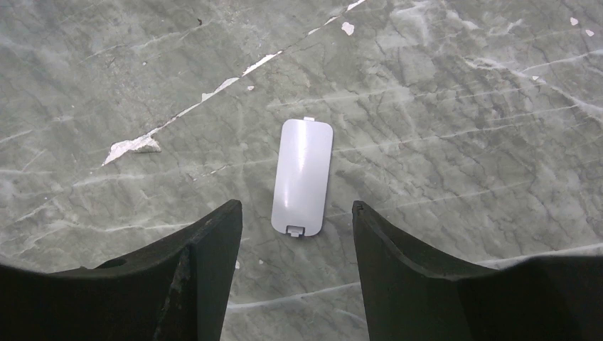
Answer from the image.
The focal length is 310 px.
Input: Now find how far the spot at (56,135) is from the spot at (254,217).
A) 3.2 inches
B) 4.6 inches
C) 6.7 inches
Output: B
Input: Quick check: how far is the spot at (344,300) from the spot at (325,256)?
Output: 1.1 inches
Input: Give the depth of the spot at (254,217) relative to the camera.
A) 6.7 inches
B) 11.9 inches
Output: A
Input: Camera-to-spot at (254,143) range?
A) 10.4 inches
B) 16.3 inches
C) 6.6 inches
D) 25.7 inches
Output: C
Input: how far the spot at (150,172) from the spot at (324,38)
A) 4.7 inches
B) 2.6 inches
C) 1.4 inches
Output: A
Input: Need depth of the spot at (325,256) from the camera.
A) 6.8 inches
B) 11.4 inches
Output: A
Input: In this picture, how far from the camera is the spot at (56,135)?
A) 6.6 inches
B) 3.4 inches
C) 12.7 inches
D) 24.6 inches
Output: A
Input: Looking at this photo, what's the depth of the spot at (344,300)?
A) 3.5 inches
B) 6.8 inches
C) 13.2 inches
D) 25.5 inches
Output: B
